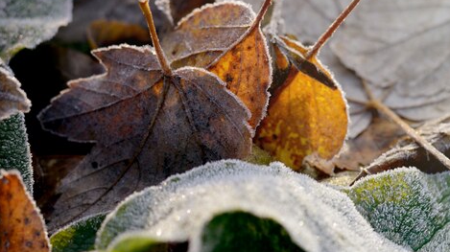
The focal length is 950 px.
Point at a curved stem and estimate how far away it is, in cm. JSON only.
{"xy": [153, 34], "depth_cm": 25.8}
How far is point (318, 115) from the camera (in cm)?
28.2
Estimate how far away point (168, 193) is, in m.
0.229
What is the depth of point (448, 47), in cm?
34.2
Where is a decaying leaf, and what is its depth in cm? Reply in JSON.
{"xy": [141, 126], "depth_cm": 26.9}
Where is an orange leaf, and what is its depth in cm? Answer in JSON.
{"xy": [303, 117], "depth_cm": 28.3}
